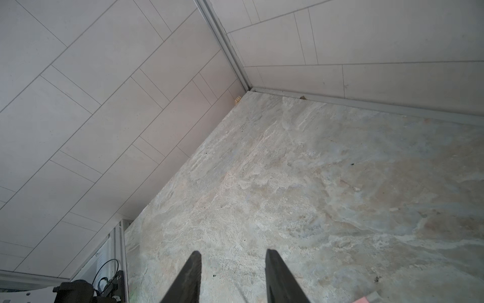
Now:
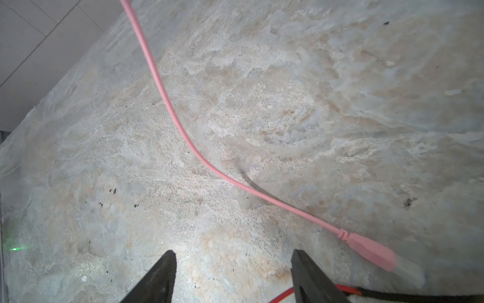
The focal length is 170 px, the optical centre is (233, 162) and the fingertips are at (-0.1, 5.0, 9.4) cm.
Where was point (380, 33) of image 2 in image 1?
[349, 170]
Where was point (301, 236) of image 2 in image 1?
[317, 300]
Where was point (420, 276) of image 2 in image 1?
out of view
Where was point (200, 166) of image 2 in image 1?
[252, 250]
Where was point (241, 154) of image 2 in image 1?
[276, 243]
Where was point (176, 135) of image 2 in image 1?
[236, 229]
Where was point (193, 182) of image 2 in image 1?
[248, 261]
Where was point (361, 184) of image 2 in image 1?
[348, 266]
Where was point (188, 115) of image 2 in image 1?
[243, 215]
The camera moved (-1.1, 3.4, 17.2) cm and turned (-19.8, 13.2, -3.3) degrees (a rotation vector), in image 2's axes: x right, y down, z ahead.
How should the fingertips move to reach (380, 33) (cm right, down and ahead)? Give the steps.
In image 1: (349, 170)
Lens distortion: small, but non-square pixels can throw off triangulation
Depth by eye ≈ 18.2 cm
Right of the camera ≈ 15.7 cm
Down from the camera ≈ -12.9 cm
From the fingertips = (right, down, depth) - fingertips = (15.7, -12.9, 18.2) - (-0.1, 5.0, 9.4) = (15.8, -17.9, 8.8) cm
If I closed now, would that point be between the fingertips? no
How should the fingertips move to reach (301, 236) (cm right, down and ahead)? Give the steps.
In image 1: (317, 300)
Lens distortion: small
With the camera's turn undone = (317, 300) rotated by (19.8, -13.2, 3.3) degrees = (258, 218)
Disparity in x = 258 - 301 = -43 px
Pixels from centre = 258 - 233 = 25 px
Depth = (focal length * move right - pixels from centre * move ahead) / disparity = (170 * (-1.1) - 25 * 17.2) / (-43) = (-187 - 430) / (-43) = -617 / (-43) = 14.3 cm
Right of the camera ≈ 5.8 cm
Down from the camera ≈ 5.8 cm
From the fingertips = (right, down, depth) - fingertips = (5.8, 5.8, 14.3) - (-0.1, 5.0, 9.4) = (5.9, 0.8, 4.9) cm
If I closed now, would that point be between the fingertips? no
